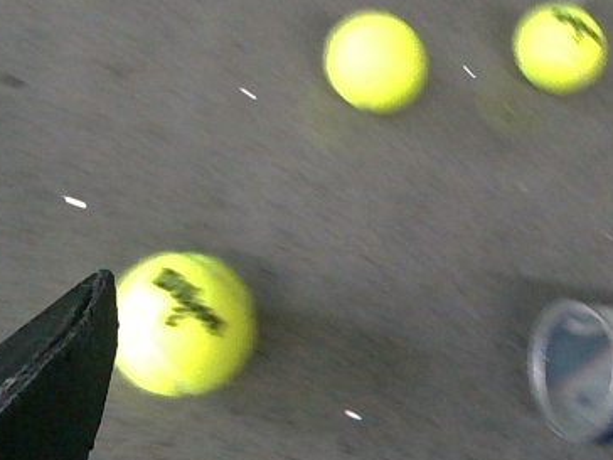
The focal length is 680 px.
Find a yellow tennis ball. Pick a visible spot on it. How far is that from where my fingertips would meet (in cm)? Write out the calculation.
Where the fingertips would meet: at (383, 300), depth ~ 10.2 cm
Yellow tennis ball: at (376, 56), depth ~ 45.7 cm
Forward = object depth - fingertip depth = 45.7 - 10.2 = 35.5 cm
Right of the fingertips ~ 2.6 cm
Down from the fingertips ~ -9.0 cm
Distance = sqrt(forward**2 + right**2 + down**2) = sqrt(35.5**2 + 2.6**2 + (-9.0)**2) = 36.7 cm
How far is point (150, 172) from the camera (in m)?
0.416
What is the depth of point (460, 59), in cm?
56.7
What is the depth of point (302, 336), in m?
0.388
